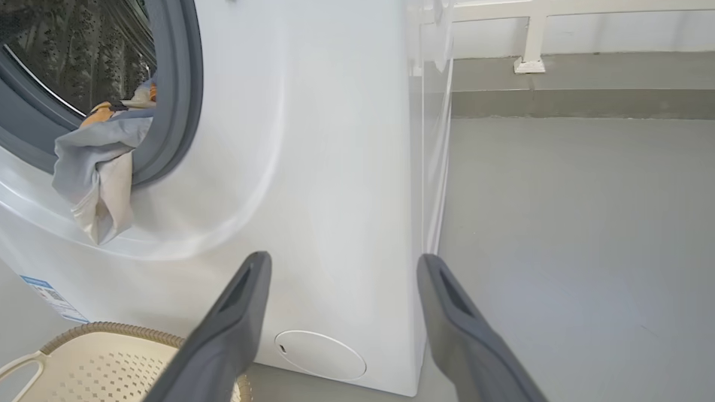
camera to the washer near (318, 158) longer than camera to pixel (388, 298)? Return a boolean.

False

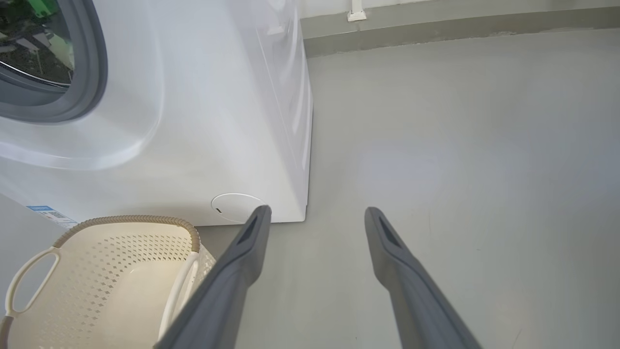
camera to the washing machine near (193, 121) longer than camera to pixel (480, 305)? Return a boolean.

False

